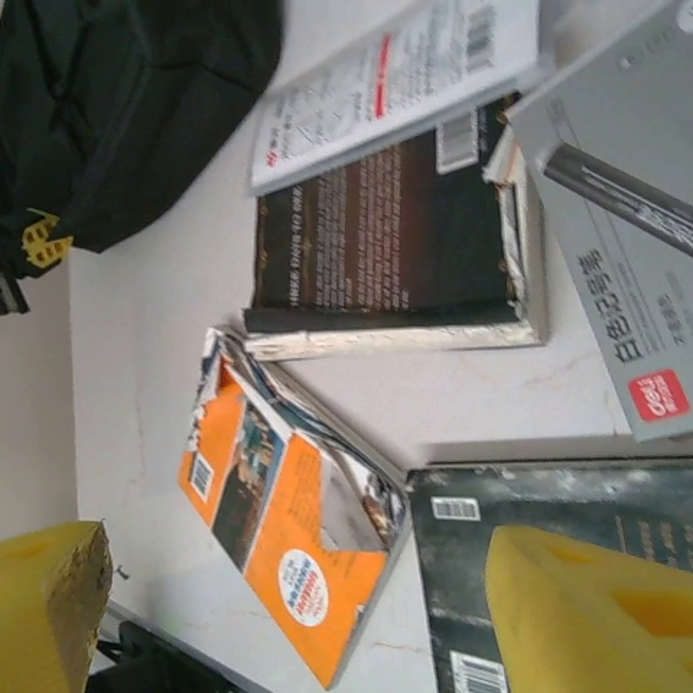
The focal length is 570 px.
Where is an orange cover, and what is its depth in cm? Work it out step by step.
Location: (250, 468)
Edge pixels: (200, 392), (361, 613)
Span in the image = sqrt((361 - 200)^2 + (613 - 392)^2) = 273 px
Physical span: about 20.2 cm
Distance from the camera = focal length * physical span / span in the image = 570 * 20.2 / 273 = 42.2 cm
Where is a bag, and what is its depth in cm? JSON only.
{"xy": [117, 97], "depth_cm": 41.3}
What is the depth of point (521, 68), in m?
0.25
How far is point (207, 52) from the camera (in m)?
0.40
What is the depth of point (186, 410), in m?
0.51
